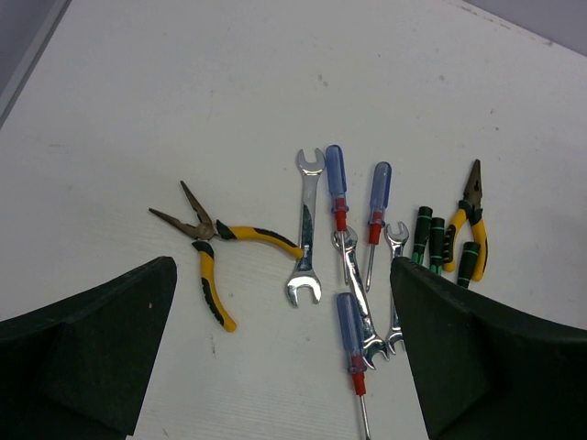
Would you need to subtract from the stored screwdriver at 382,176's x-coordinate to reach the centre's x? Format: JSON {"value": "yes"}
Where would you grab the stored screwdriver at 382,176, its left or right side, to pull it in toward the middle of the image? Format: JSON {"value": "left"}
